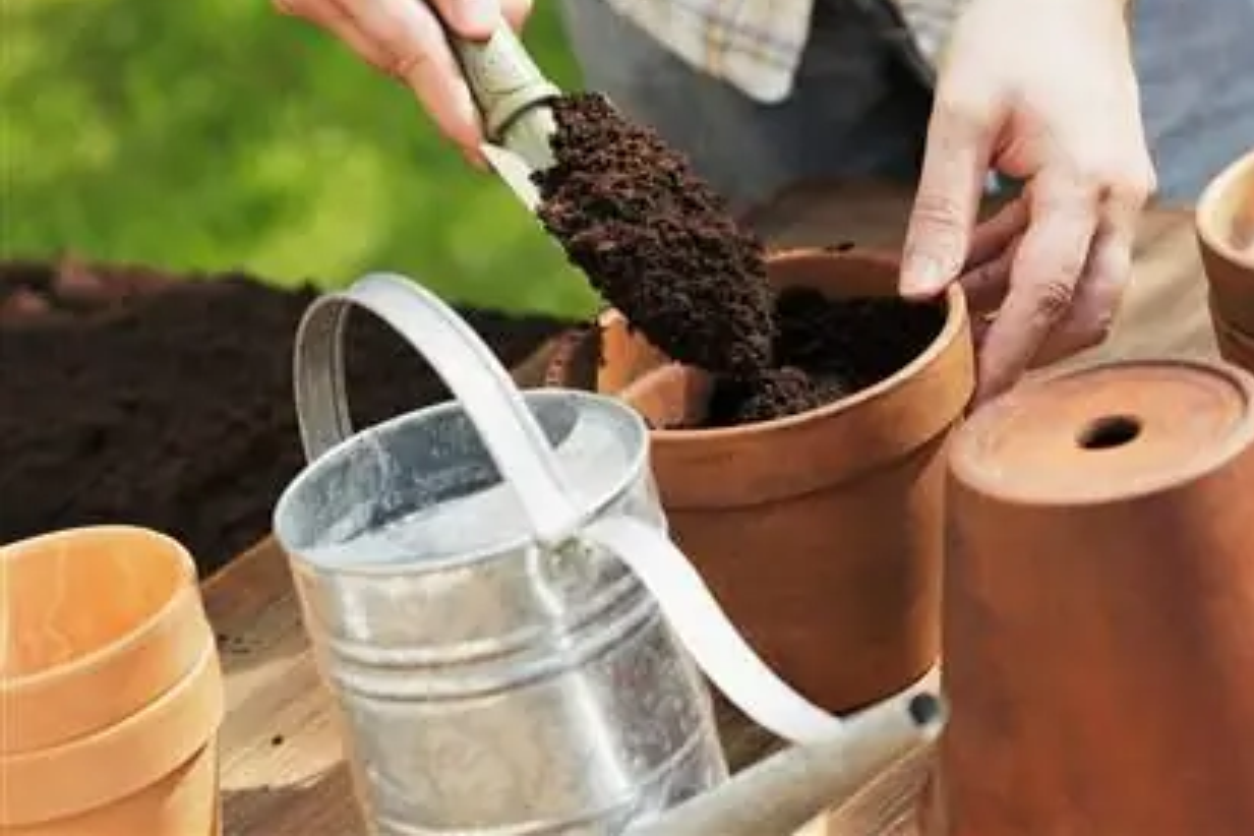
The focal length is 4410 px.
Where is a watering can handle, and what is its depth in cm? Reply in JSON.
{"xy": [495, 428], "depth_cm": 137.5}
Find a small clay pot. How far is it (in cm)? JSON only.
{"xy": [807, 495], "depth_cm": 157.7}
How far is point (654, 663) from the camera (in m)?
1.440
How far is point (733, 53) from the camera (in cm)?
212.3
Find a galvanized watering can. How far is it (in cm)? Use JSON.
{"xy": [532, 611], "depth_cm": 141.3}
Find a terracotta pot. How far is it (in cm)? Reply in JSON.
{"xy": [1163, 623], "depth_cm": 140.5}
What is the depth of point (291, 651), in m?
1.785
